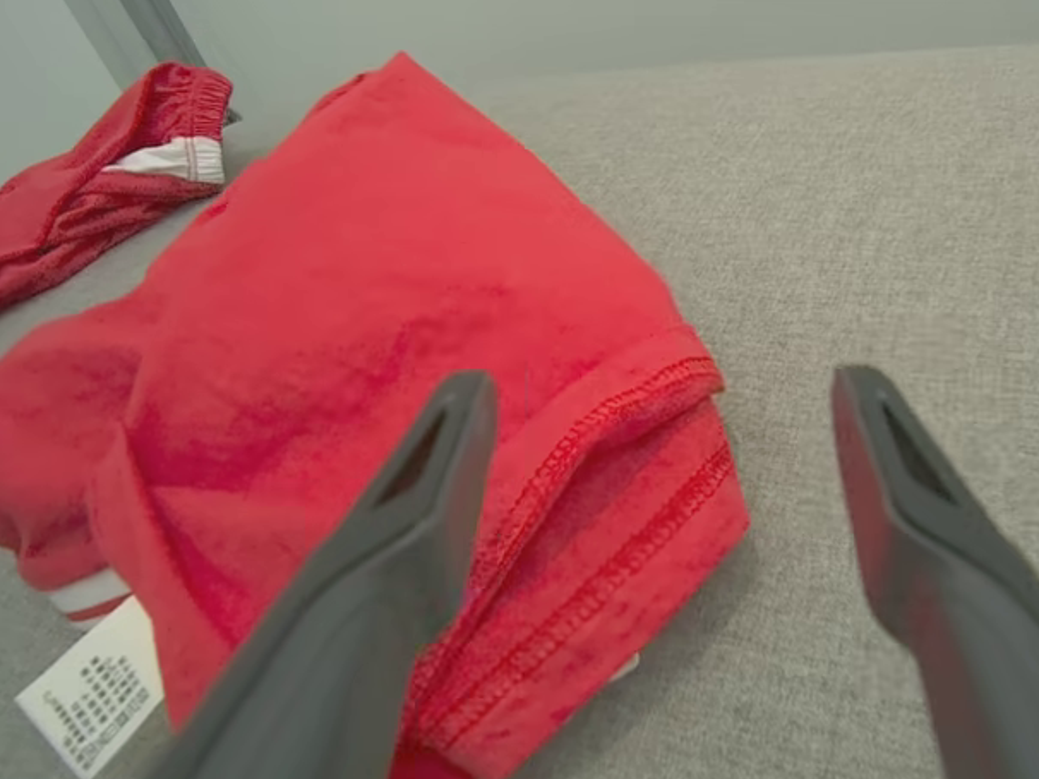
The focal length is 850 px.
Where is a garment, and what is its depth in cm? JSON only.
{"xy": [165, 445], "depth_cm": 21.2}
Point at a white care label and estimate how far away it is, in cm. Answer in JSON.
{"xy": [90, 699], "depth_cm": 18.3}
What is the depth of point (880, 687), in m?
0.170
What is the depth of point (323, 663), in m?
0.068
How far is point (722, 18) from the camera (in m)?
0.737
